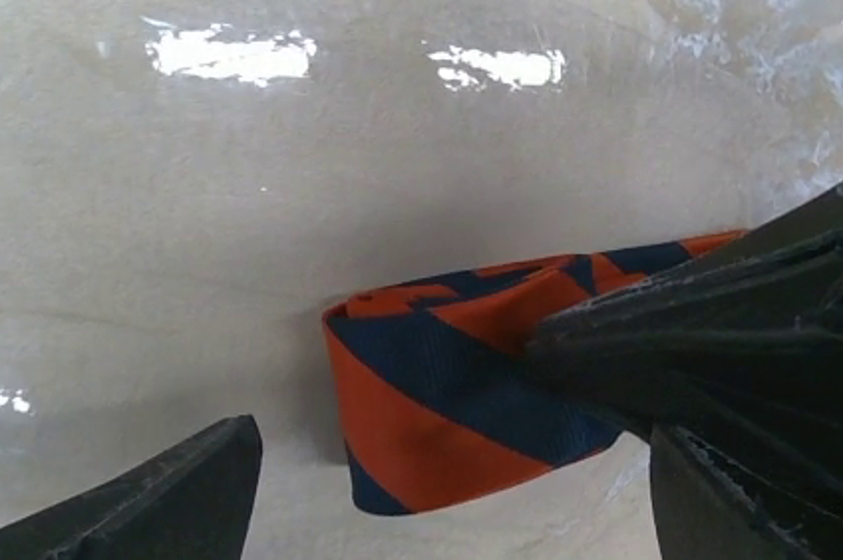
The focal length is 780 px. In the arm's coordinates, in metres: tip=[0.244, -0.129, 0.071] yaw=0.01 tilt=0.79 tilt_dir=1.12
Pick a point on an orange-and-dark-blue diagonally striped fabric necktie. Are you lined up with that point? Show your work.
Orange-and-dark-blue diagonally striped fabric necktie: pixel (448, 425)
Going straight down, the gripper lands at: (407, 402)
Gap right in the image ≈ 0.009 m
Gap up in the image ≈ -0.006 m
Image right, in the arm's axes = (cos(yaw), sin(yaw)) = (cos(0.01), sin(0.01)) = (1.000, 0.010)
Image up, in the arm's axes = (-sin(yaw), cos(yaw)) = (-0.010, 1.000)
Move = gap right × image right + gap up × image up = 0.009 × (1.000, 0.010) + (-0.006) × (-0.010, 1.000) = (0.009, -0.006) m
New position = tip + move = (0.244, -0.129) + (0.009, -0.006) = (0.253, -0.135) m
Length of the move = √(0.009² + (-0.006)²) = 0.011 m
Lined up (within 0.02 m)? 0.011 < 0.02, so yes
